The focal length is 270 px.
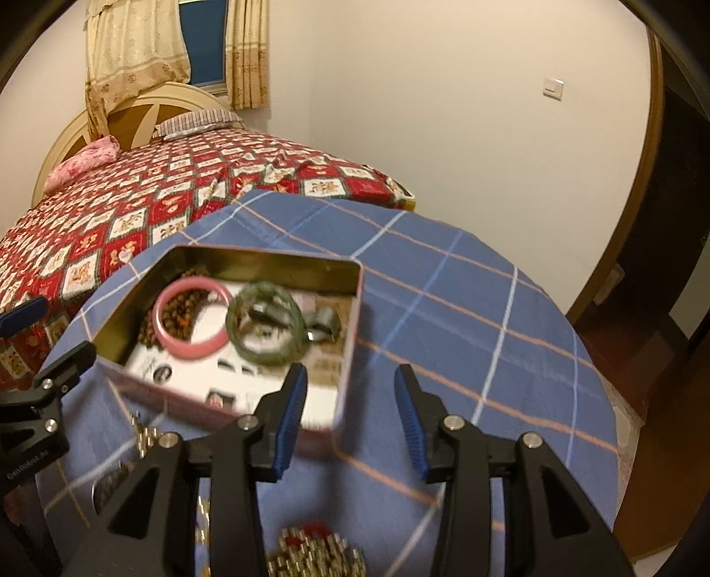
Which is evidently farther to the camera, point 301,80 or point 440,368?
point 301,80

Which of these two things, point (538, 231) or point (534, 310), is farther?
point (538, 231)

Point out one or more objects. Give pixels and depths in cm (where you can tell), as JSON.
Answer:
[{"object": "round table", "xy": [466, 311], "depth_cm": 25.8}, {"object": "green bangle", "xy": [266, 329]}, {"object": "pink bangle", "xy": [195, 321]}, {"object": "open pink tin", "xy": [222, 404]}, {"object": "silver ring", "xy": [326, 326]}, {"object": "dark doorway", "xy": [679, 222]}]

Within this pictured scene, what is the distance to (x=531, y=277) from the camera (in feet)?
3.651

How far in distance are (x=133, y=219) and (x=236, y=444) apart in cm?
52.0

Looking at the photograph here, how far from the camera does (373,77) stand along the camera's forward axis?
1341 mm

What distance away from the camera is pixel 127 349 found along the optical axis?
18.4 cm

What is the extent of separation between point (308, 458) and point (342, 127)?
2.226 m

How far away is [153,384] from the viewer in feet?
0.419

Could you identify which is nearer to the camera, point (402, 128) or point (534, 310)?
point (534, 310)

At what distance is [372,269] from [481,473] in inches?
10.27

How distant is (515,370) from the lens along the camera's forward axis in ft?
0.668

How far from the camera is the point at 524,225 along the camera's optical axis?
104.7cm

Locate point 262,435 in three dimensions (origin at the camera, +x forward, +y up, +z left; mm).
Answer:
(73, -41, 26)

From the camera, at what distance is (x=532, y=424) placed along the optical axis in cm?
16.3

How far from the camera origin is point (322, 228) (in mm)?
352

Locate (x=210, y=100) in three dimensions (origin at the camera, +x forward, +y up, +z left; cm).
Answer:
(148.0, 158.1, 106.2)

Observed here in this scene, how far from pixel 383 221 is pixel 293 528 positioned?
37.1 cm
